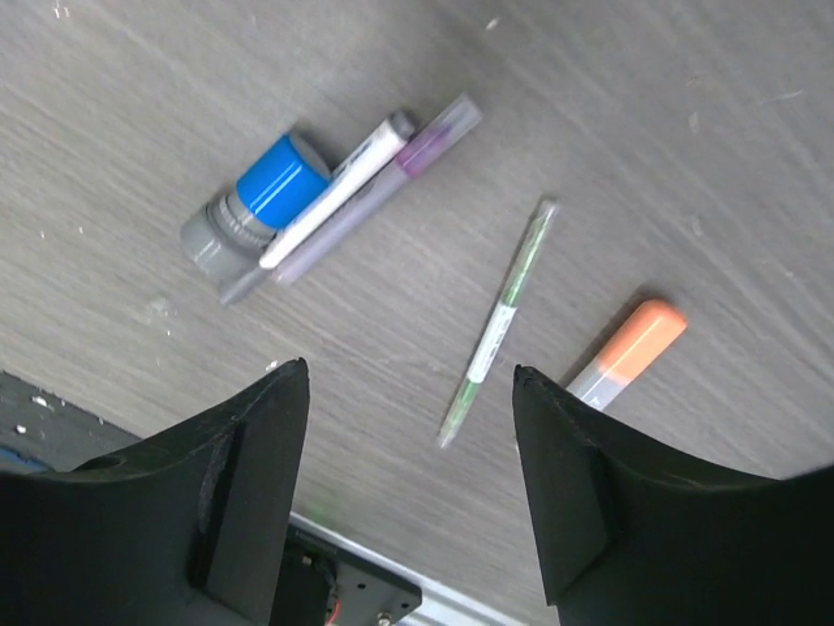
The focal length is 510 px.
forward end effector travel left to the thin green pen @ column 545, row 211: 0.101 meters.
claw tip to the orange-capped highlighter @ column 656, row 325 distance: 0.151 meters.
TCP lateral offset to the thin green pen: 0.059 meters to the right.
